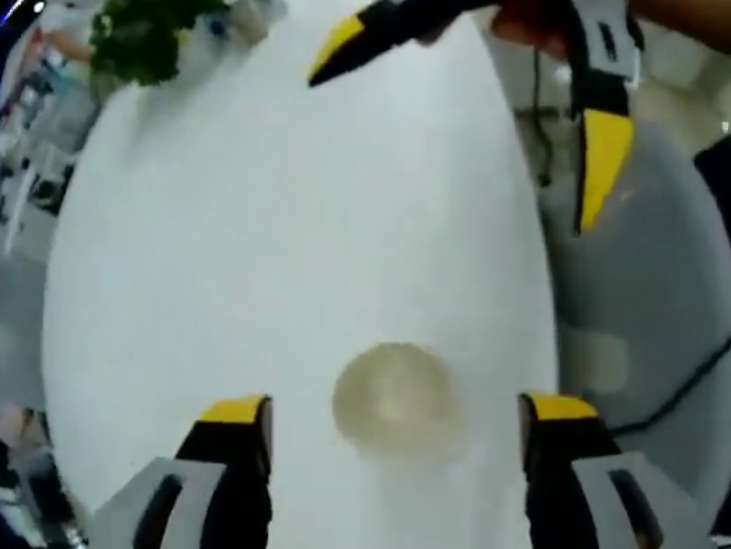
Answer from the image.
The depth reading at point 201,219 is 35.5 centimeters.
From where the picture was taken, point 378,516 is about 22.8 centimeters away.
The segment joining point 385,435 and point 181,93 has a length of 70.5 centimeters.
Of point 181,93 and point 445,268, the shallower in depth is point 445,268.
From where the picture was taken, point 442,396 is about 15.1 centimeters away.
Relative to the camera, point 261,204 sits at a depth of 33.7 centimeters.
